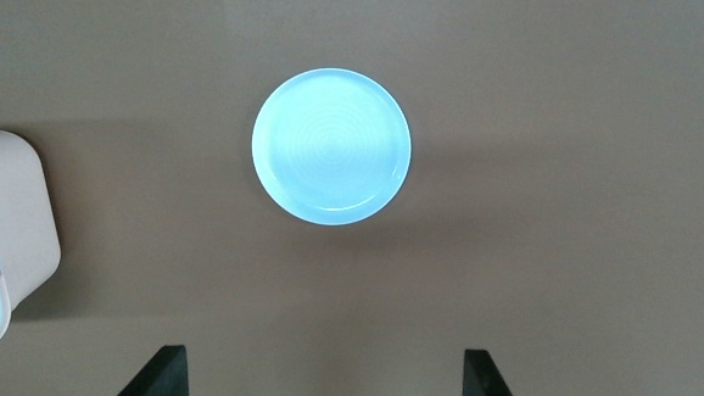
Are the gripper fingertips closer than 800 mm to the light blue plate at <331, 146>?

Yes.

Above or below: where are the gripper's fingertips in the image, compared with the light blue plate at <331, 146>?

Below.

